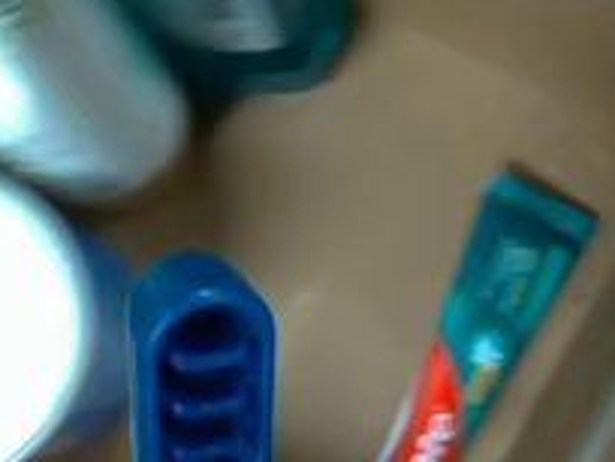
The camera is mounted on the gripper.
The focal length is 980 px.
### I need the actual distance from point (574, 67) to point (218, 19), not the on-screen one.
The segment joining point (574, 67) and point (218, 19) has a length of 4.0 inches.

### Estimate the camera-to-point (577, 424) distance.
From the viewpoint of this photo, point (577, 424) is 11.3 inches away.

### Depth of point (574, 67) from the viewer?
Relative to the camera, point (574, 67) sits at a depth of 10.9 inches.

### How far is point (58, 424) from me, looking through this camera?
The range from the camera to point (58, 424) is 9.0 inches.

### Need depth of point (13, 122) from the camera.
Looking through the camera, point (13, 122) is about 8.2 inches away.

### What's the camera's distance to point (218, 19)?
Point (218, 19) is at a depth of 9.6 inches.

